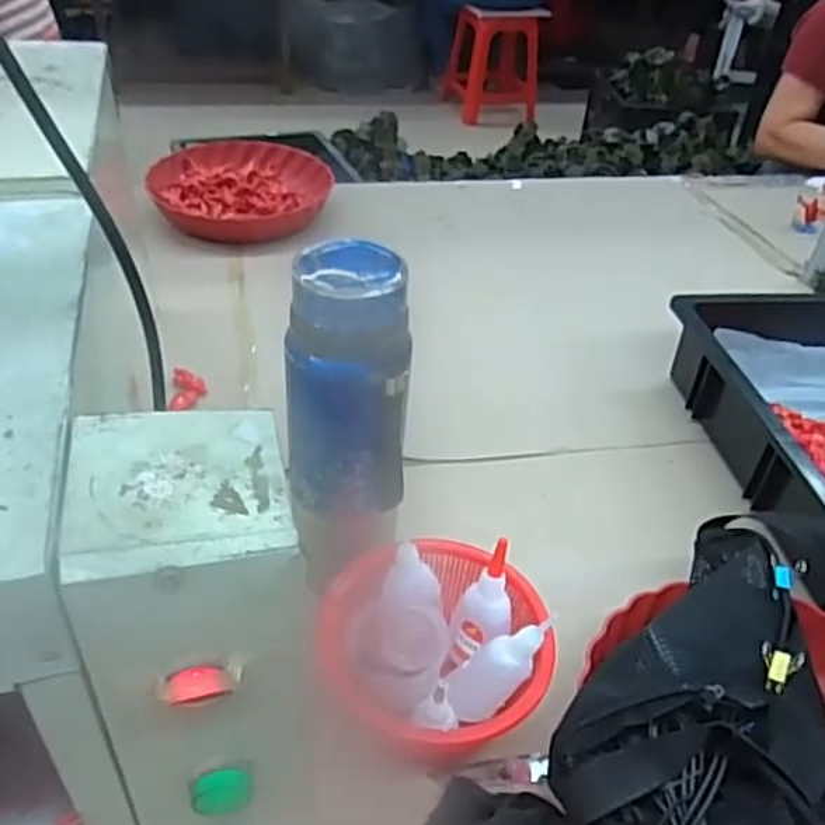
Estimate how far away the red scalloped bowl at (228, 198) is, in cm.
109.8
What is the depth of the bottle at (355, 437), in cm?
52.2
